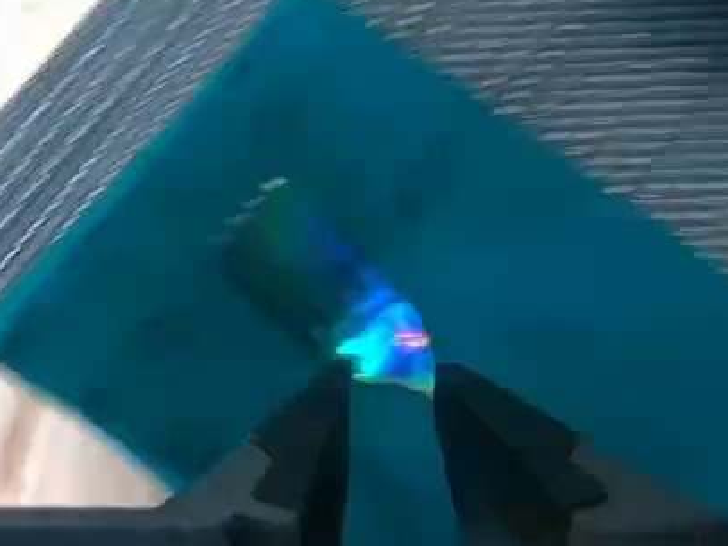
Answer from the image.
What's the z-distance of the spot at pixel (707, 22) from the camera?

16.9 cm

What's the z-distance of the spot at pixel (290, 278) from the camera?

14.8 cm

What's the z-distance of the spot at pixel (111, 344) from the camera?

14.4 cm

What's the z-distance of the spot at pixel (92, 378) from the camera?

14.3 cm

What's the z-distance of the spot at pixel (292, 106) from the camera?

15.4 cm

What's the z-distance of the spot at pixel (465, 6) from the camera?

16.8 cm

